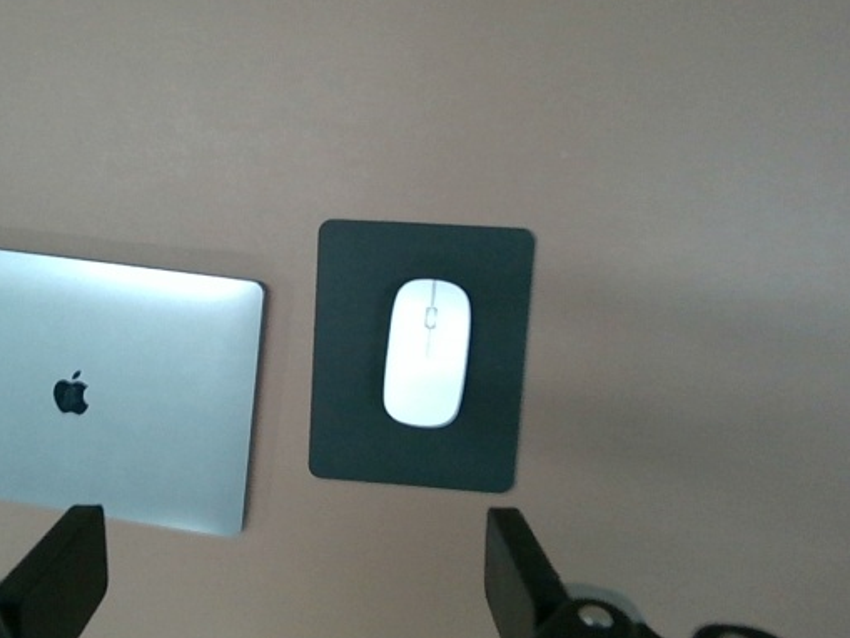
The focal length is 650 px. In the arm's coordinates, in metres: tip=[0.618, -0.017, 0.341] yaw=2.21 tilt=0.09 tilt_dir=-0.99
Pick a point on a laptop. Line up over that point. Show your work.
Laptop: pixel (65, 381)
Where the gripper would land: (364, 338)
Gap right in the picture ~ -0.244 m
Gap up in the picture ~ -0.034 m
Picture right, in the arm's axes = (cos(yaw), sin(yaw)) = (cos(2.21), sin(2.21)) = (-0.597, 0.803)
Picture up, in the arm's axes = (-sin(yaw), cos(yaw)) = (-0.803, -0.597)
Move = gap right * picture right + gap up * picture up = -0.244 * (-0.597, 0.803) + (-0.034) * (-0.803, -0.597) = (0.173, -0.176) m
Goal = tip + move = (0.618, -0.017) + (0.173, -0.176) = (0.791, -0.193) m
Distance to move = sqrt(0.173**2 + (-0.176)**2) = 0.247 m
Already lined up (within 0.02 m)? 0.247 >= 0.02, so no
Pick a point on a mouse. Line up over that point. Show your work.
Mouse: pixel (428, 338)
Where the gripper would land: (364, 338)
Gap right in the picture ~ 0.049 m
Gap up in the picture ~ 0.002 m
Picture right, in the arm's axes = (cos(yaw), sin(yaw)) = (cos(2.21), sin(2.21)) = (-0.597, 0.803)
Picture up, in the arm's axes = (-sin(yaw), cos(yaw)) = (-0.803, -0.597)
Move = gap right * picture right + gap up * picture up = 0.049 * (-0.597, 0.803) + 0.002 * (-0.803, -0.597) = (-0.031, 0.038) m
Goal = tip + move = (0.618, -0.017) + (-0.031, 0.038) = (0.587, 0.021) m
Distance to move = sqrt((-0.031)**2 + 0.038**2) = 0.049 m
Already lined up (within 0.02 m)? 0.049 >= 0.02, so no
